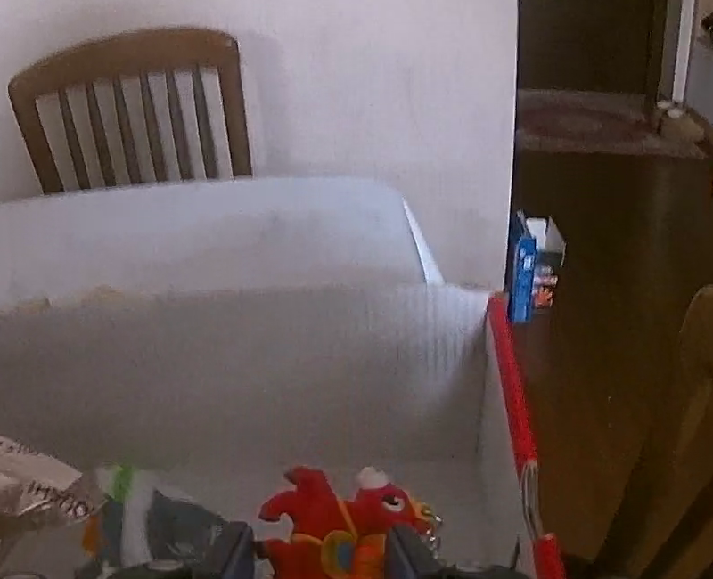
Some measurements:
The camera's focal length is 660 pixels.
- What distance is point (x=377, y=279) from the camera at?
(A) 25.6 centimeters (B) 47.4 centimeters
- (B) 47.4 centimeters
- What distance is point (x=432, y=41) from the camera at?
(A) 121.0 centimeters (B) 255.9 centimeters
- (A) 121.0 centimeters
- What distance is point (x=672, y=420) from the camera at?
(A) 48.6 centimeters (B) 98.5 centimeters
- (A) 48.6 centimeters
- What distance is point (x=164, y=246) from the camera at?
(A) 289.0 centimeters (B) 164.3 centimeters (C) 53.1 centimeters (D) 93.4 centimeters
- (C) 53.1 centimeters
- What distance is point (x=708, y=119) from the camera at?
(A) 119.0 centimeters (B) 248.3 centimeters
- (B) 248.3 centimeters
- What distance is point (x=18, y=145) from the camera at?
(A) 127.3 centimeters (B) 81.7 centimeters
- (A) 127.3 centimeters
